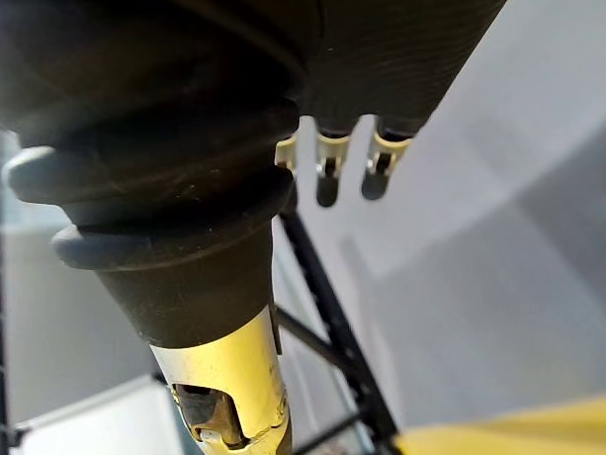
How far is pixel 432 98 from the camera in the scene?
0.076m

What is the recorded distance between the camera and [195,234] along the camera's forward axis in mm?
55

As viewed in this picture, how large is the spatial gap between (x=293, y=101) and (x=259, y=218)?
26 millimetres

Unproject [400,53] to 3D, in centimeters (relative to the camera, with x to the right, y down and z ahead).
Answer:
(2.0, -3.5, 6.4)

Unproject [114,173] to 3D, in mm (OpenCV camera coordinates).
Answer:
(-29, -8, 45)

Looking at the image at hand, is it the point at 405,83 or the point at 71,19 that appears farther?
the point at 405,83

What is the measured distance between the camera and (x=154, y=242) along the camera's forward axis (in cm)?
5.3

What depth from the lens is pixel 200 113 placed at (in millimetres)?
47

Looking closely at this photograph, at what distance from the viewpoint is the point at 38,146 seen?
46 mm

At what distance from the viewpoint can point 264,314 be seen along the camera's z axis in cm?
8.2

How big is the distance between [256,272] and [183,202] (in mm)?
28

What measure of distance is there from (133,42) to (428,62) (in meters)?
0.057

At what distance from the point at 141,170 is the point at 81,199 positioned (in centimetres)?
1.3

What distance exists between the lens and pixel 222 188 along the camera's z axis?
57 millimetres

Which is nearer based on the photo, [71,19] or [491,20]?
[71,19]

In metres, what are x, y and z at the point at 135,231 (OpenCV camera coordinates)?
(-0.030, 0.001, 0.053)

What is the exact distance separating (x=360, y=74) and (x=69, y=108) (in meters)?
0.056

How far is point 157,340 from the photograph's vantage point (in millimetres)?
75

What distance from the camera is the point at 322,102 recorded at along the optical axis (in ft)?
0.267

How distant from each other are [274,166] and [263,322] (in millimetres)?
44

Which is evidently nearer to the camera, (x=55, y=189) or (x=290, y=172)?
(x=55, y=189)
